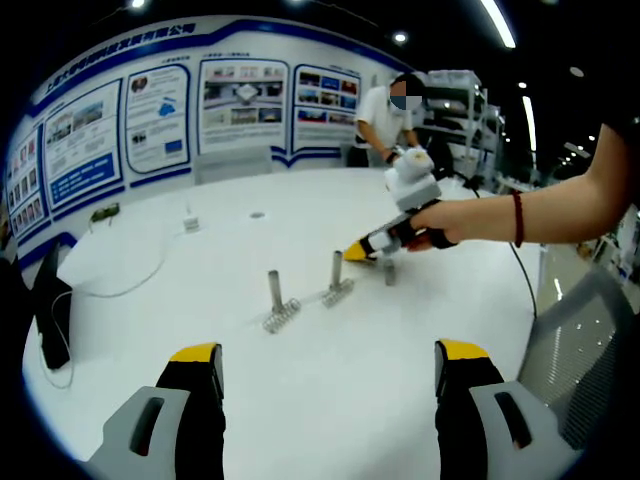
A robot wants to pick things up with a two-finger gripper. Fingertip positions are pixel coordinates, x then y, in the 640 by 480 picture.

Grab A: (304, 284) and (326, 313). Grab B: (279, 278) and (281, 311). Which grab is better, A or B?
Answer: B

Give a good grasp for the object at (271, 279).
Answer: [[269, 305], [284, 284]]

